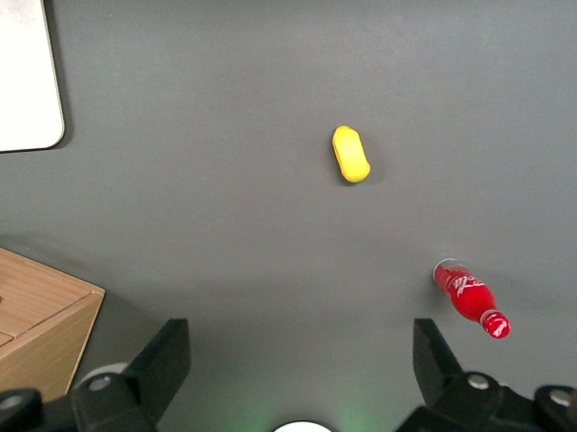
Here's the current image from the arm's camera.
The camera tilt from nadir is 12°.
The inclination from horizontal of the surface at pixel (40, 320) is 87°.
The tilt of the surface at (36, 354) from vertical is 4°.
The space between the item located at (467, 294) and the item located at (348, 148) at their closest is 7 inches.
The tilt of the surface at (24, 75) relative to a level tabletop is 1°.
